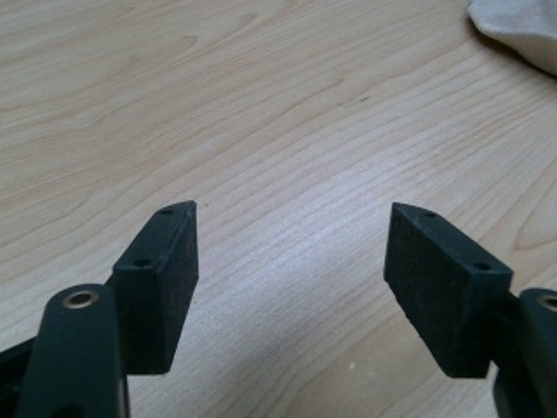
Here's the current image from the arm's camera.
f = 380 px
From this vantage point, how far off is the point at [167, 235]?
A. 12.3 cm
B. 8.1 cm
B. 8.1 cm
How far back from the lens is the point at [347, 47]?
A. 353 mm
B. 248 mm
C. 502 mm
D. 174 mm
B. 248 mm
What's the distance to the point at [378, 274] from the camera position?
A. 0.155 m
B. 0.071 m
A. 0.155 m
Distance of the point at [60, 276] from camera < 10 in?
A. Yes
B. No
A. Yes
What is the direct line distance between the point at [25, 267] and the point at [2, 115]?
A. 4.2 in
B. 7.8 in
A. 4.2 in
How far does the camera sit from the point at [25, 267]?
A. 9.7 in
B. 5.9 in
B. 5.9 in
